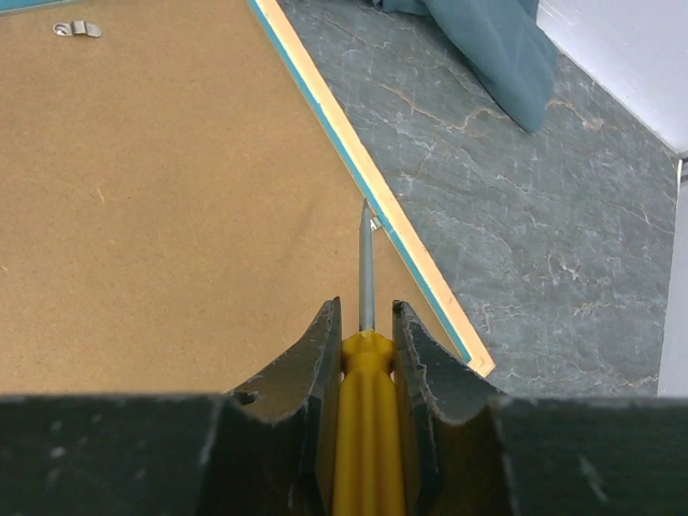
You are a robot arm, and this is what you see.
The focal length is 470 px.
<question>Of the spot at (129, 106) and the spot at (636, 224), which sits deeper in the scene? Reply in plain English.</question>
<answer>The spot at (636, 224) is further away.</answer>
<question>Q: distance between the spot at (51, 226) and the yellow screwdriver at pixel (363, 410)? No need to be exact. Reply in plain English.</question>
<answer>It's about 0.21 meters.</answer>
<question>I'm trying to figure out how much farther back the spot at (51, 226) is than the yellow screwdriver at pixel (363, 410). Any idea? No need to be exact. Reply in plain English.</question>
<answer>Around 0.14 meters, I think.</answer>
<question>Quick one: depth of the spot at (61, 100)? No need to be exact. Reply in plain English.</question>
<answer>Approximately 0.25 meters.</answer>
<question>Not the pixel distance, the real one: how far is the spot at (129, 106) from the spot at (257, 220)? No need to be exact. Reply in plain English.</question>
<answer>Around 0.09 meters, point to point.</answer>
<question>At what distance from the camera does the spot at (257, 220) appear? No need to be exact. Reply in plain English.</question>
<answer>The spot at (257, 220) sits about 0.28 meters away.</answer>
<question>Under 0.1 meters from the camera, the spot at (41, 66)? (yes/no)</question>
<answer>No</answer>
